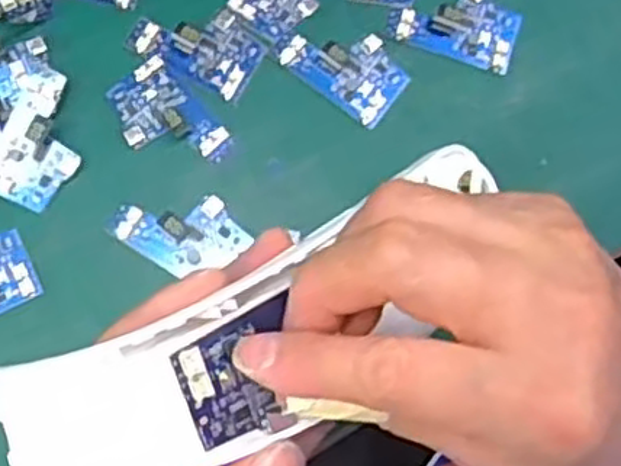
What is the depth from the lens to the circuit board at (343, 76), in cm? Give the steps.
Edge pixels: (293, 35), (390, 107)
Actual span across the line of sight ~ 5.5 cm
Span in the image = sqrt((390 - 293)**2 + (107 - 35)**2) = 121 px
Focal length ~ 880 px
Depth = focal length * actual span / span in the image = 880 * 5.5 / 121 = 40.0 cm
